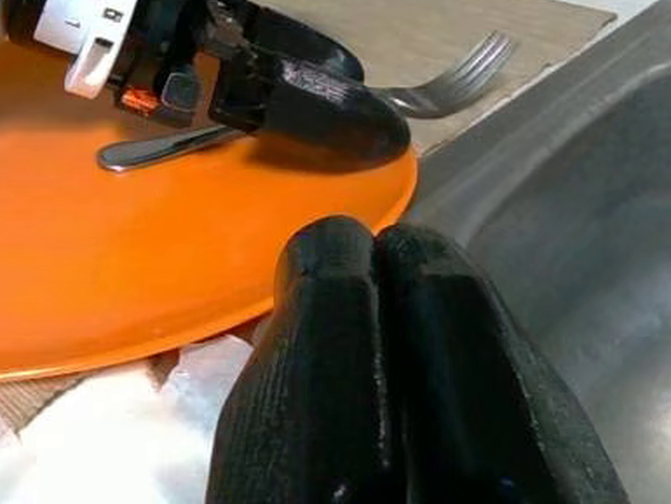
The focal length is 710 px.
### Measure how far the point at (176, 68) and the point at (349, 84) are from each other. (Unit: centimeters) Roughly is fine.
about 6 cm

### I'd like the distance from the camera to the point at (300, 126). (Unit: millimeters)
about 242 mm

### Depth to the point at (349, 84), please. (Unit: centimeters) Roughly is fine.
about 25 cm

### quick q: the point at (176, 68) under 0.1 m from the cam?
no

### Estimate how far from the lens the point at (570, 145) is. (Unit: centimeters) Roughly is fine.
about 32 cm

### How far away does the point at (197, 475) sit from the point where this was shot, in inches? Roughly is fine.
about 7 in

